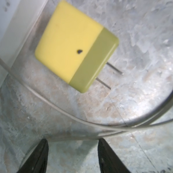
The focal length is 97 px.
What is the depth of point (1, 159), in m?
0.134
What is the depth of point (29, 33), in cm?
9.2
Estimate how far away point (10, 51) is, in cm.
9.1
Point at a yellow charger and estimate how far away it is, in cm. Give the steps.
Location: (71, 49)
Edges: (45, 28), (103, 67)
Apparent size = sqrt((103 - 45)**2 + (67 - 28)**2) = 70 px
Actual size ~ 4.7 cm
Distance = focal length * actual size / apparent size = 97 * 4.7 / 70 = 6.5 cm
